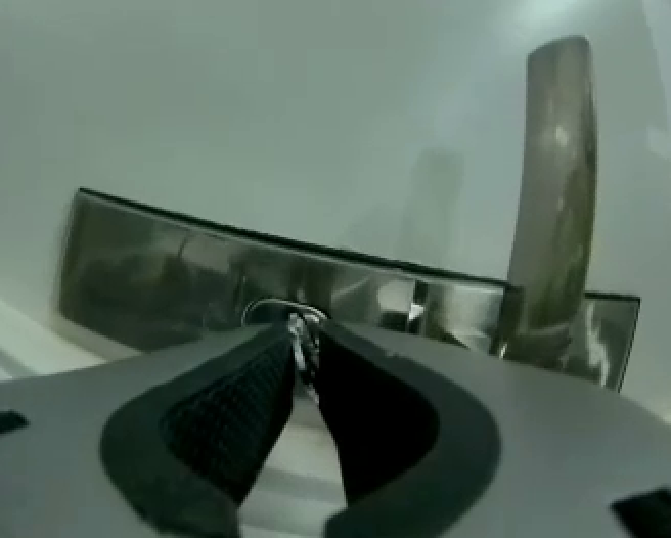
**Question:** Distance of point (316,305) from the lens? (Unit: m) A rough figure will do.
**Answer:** ~0.14 m

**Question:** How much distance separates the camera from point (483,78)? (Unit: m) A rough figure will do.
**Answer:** ~0.14 m

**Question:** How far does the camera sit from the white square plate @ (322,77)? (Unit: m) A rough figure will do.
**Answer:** not visible

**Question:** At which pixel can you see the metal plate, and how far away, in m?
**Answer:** (164,264), 0.13 m

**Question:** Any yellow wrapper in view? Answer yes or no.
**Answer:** no

